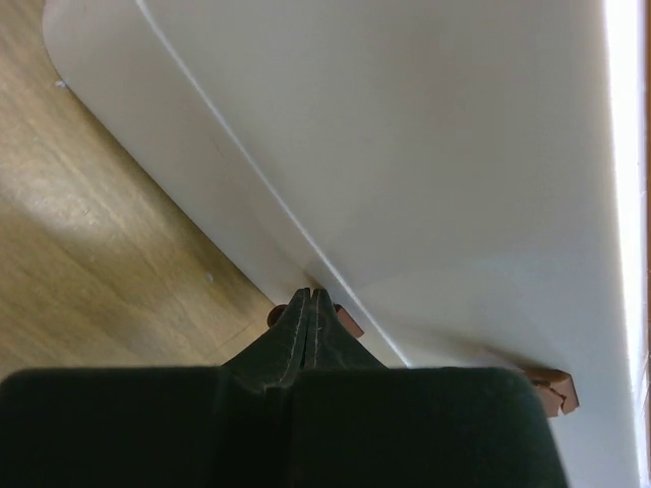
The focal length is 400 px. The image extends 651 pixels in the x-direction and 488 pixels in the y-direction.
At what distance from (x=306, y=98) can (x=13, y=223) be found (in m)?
0.112

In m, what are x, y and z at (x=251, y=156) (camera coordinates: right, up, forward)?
(-0.020, 0.024, 0.105)

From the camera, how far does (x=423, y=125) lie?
0.223 ft

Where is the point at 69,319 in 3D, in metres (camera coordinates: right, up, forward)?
(-0.093, -0.027, 0.142)

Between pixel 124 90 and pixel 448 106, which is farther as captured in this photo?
pixel 124 90

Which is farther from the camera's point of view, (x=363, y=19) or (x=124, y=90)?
(x=124, y=90)

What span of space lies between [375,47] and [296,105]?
2.4 cm

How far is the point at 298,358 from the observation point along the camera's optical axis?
3.33 inches

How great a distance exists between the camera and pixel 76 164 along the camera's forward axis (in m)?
0.138

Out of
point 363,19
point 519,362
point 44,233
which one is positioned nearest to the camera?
point 363,19

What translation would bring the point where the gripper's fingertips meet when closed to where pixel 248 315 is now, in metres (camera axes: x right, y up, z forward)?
(-0.033, -0.015, 0.048)

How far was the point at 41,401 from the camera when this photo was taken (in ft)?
0.105

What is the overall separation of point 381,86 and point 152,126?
0.084 meters

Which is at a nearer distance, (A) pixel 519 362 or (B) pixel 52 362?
(A) pixel 519 362

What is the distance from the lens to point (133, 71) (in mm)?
104

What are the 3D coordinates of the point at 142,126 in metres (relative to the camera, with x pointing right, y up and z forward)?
(-0.058, 0.038, 0.124)

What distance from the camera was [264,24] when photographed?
7.1cm

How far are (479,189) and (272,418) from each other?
0.170ft

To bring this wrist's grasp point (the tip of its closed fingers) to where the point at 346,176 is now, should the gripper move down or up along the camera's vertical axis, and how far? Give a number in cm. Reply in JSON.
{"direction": "up", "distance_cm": 3.5}

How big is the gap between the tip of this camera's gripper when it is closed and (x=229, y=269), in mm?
55

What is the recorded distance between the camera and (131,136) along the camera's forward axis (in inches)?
5.28

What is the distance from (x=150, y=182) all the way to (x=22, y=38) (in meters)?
0.057

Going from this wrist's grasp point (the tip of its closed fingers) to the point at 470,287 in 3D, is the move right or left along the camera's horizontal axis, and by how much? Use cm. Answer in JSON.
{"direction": "right", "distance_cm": 4.0}

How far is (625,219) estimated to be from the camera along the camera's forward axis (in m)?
0.062

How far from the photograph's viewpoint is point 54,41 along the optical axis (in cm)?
11.7

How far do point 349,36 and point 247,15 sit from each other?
22 mm

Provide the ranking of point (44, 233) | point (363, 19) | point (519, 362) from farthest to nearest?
point (44, 233)
point (519, 362)
point (363, 19)
